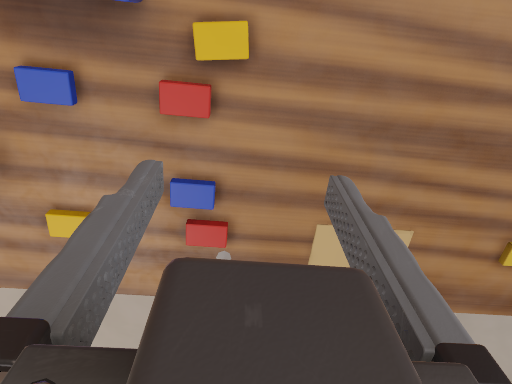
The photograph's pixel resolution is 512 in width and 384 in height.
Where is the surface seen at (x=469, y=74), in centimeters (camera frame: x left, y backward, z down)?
(-24.1, -38.2, -13.3)

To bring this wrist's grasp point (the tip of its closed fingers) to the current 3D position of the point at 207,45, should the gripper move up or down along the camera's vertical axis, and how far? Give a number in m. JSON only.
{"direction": "up", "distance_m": 0.146}

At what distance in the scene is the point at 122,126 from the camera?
39.9cm

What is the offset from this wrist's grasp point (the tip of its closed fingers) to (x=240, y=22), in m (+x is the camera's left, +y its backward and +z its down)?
(0.011, -0.170, -0.166)

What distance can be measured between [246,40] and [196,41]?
0.051m

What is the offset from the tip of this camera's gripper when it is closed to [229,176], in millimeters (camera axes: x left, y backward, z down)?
(29, -264, -15)

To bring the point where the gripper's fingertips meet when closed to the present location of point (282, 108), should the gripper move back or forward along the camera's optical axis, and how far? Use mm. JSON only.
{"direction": "forward", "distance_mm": 225}

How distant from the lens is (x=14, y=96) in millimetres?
380

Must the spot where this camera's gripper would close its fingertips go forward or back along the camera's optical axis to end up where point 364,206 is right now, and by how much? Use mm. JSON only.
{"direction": "back", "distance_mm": 29}

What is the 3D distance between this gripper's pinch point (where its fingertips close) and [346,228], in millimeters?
56

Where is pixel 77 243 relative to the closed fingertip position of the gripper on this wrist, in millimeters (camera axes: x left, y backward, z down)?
(48, 69, 20)

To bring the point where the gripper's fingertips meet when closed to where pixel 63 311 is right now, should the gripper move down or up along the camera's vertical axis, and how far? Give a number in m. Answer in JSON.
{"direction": "down", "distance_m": 0.032}

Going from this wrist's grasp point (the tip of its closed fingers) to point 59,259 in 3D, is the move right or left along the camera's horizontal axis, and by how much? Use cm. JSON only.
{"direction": "left", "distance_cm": 4.9}

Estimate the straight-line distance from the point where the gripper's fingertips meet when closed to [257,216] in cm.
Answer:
29.6

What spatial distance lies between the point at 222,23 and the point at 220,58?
0.108ft

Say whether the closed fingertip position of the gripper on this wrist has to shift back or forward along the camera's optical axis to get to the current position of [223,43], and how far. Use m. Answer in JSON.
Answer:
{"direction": "forward", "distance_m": 0.179}

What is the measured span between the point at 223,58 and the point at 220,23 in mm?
33

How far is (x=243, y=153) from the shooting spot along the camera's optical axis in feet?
1.374

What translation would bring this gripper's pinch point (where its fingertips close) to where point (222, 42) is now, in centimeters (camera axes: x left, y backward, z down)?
(3.0, -17.8, -14.9)

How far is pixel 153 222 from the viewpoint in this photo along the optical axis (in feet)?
1.515
